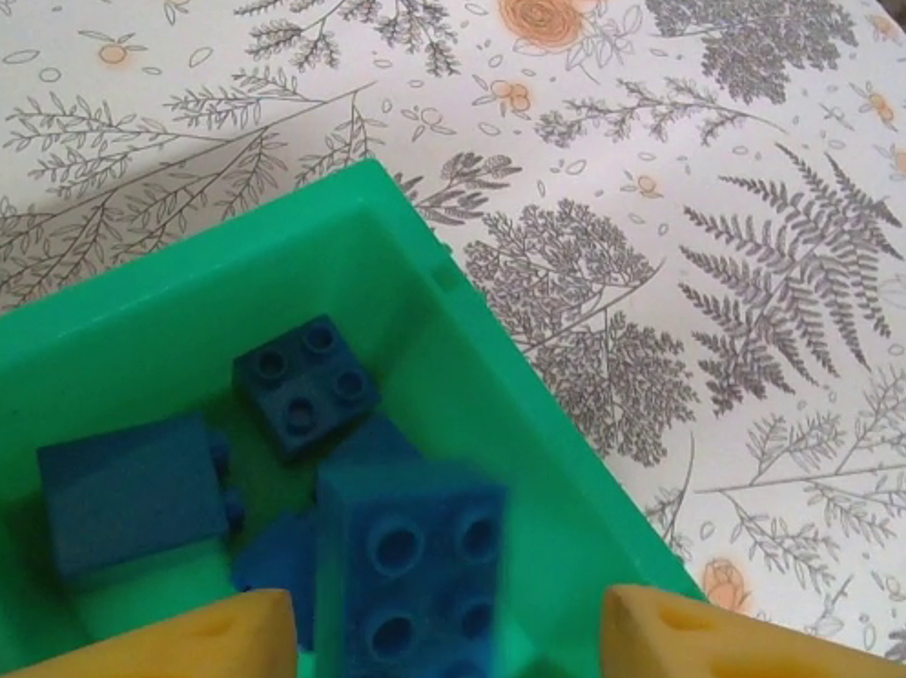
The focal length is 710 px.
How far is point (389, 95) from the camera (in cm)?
27.6
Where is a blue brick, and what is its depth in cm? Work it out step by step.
Pixel: (305, 378)
Edge pixels: (278, 338), (335, 431)
Size in pixels = √((335 - 278)² + (431 - 338)²) = 109 px
Physical size ≈ 3.1 cm
Depth = focal length × physical size / size in pixels = 710 × 3.1 / 109 = 20.2 cm
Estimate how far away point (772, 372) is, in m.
0.279
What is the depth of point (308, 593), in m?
0.171
